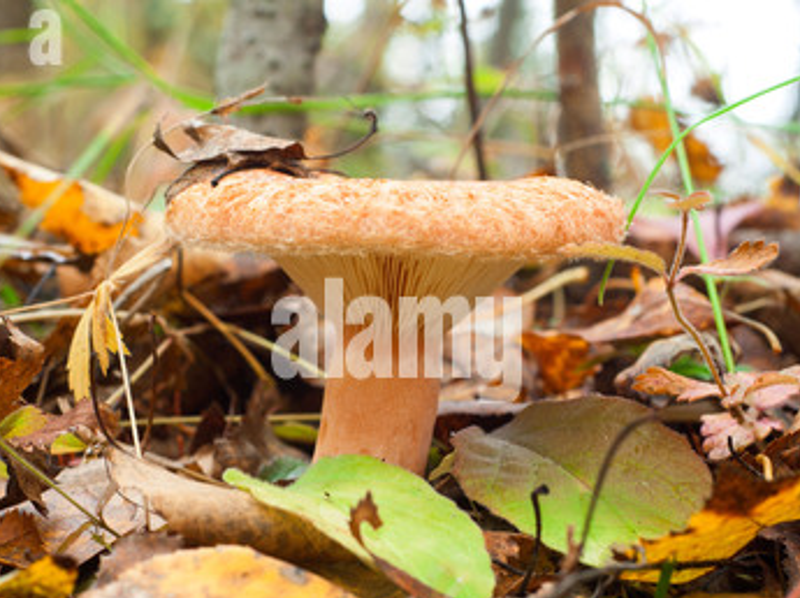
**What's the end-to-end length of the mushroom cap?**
It comes to about 8.1 centimeters.

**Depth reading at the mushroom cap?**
The mushroom cap sits about 21.5 centimeters away.

